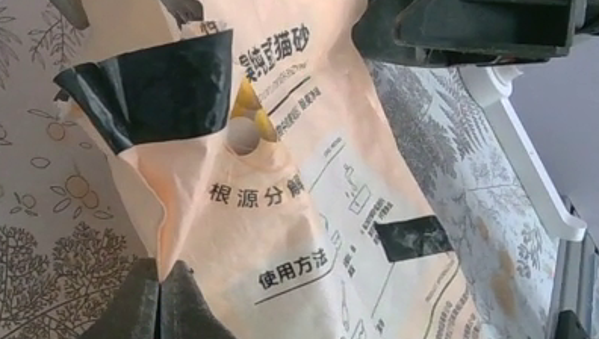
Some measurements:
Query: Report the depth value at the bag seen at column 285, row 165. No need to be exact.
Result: 16 centimeters
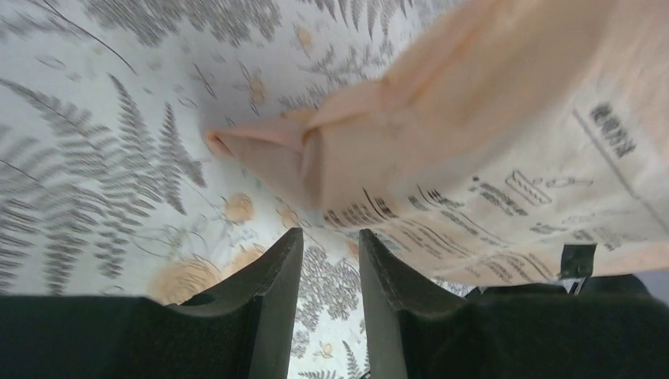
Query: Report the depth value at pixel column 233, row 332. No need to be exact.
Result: 5 centimeters
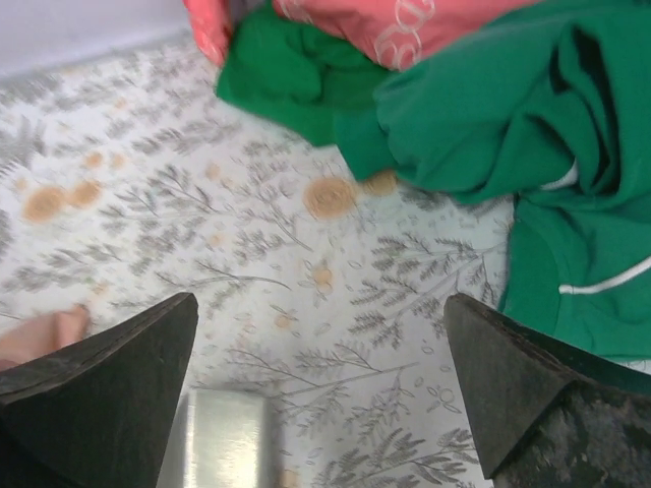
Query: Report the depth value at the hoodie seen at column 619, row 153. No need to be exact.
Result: 23 centimeters
